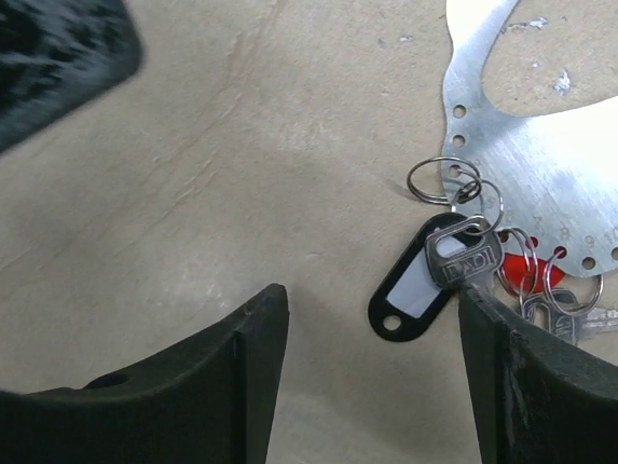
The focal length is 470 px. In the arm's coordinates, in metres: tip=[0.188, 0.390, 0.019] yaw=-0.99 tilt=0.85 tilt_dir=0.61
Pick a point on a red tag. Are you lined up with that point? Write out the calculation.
Red tag: pixel (513, 262)
Going straight down, the gripper lands at: (375, 290)
Error right in the picture: about 0.046 m
Error up in the picture: about 0.010 m
Picture right, in the arm's axes = (cos(yaw), sin(yaw)) = (cos(-0.99), sin(-0.99)) = (0.549, -0.836)
Picture up, in the arm's axes = (-sin(yaw), cos(yaw)) = (0.836, 0.549)
Move = error right * picture right + error up * picture up = 0.046 * (0.549, -0.836) + 0.010 * (0.836, 0.549) = (0.034, -0.033) m
New position = tip + move = (0.188, 0.390) + (0.034, -0.033) = (0.222, 0.357) m
Length of the move = sqrt(0.034^2 + (-0.033)^2) = 0.047 m
Lined up (within 0.02 m)? 0.047 >= 0.02, so no
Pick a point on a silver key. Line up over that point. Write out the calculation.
Silver key: pixel (466, 268)
Going straight down, the gripper lands at: (375, 290)
Error right in the picture: about 0.030 m
Error up in the picture: about 0.008 m
Picture right, in the arm's axes = (cos(yaw), sin(yaw)) = (cos(-0.99), sin(-0.99)) = (0.549, -0.836)
Picture up, in the arm's axes = (-sin(yaw), cos(yaw)) = (0.836, 0.549)
Move = error right * picture right + error up * picture up = 0.030 * (0.549, -0.836) + 0.008 * (0.836, 0.549) = (0.023, -0.021) m
New position = tip + move = (0.188, 0.390) + (0.023, -0.021) = (0.211, 0.369) m
Length of the move = sqrt(0.023^2 + (-0.021)^2) = 0.031 m
Already lined up (within 0.02 m)? 0.031 >= 0.02, so no
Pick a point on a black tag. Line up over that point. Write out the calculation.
Black tag: pixel (409, 322)
Going straight down, the gripper lands at: (375, 290)
Error right in the picture: about 0.011 m
Error up in the picture: about -0.010 m
Picture right, in the arm's axes = (cos(yaw), sin(yaw)) = (cos(-0.99), sin(-0.99)) = (0.549, -0.836)
Picture up, in the arm's axes = (-sin(yaw), cos(yaw)) = (0.836, 0.549)
Move = error right * picture right + error up * picture up = 0.011 * (0.549, -0.836) + (-0.010) * (0.836, 0.549) = (-0.002, -0.015) m
New position = tip + move = (0.188, 0.390) + (-0.002, -0.015) = (0.186, 0.375) m
Length of the move = sqrt((-0.002)^2 + (-0.015)^2) = 0.015 m
Already lined up (within 0.02 m)? 0.015 < 0.02, so yes
